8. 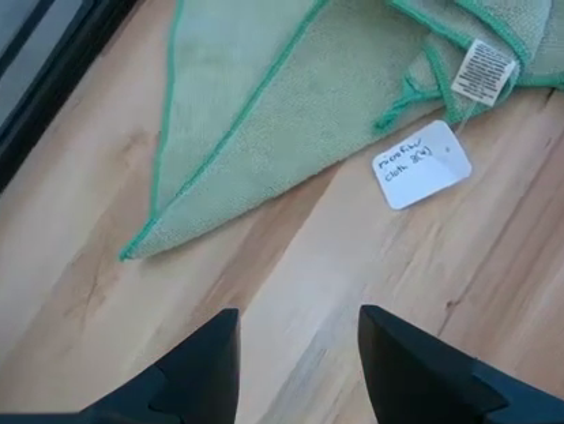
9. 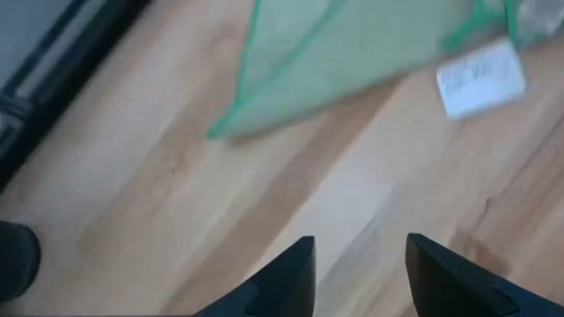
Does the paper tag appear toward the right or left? right
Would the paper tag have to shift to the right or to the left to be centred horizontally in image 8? left
